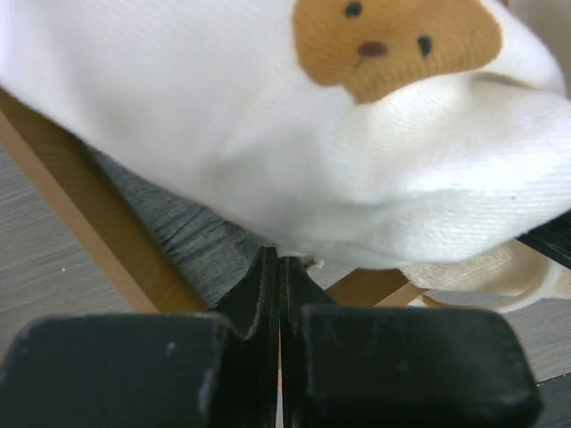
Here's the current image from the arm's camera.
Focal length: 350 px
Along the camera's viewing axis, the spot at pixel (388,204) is 7.6 cm out.
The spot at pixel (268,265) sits 12.3 cm from the camera.
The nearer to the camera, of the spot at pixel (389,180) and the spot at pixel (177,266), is the spot at pixel (389,180).
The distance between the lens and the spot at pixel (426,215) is 7.6 cm.
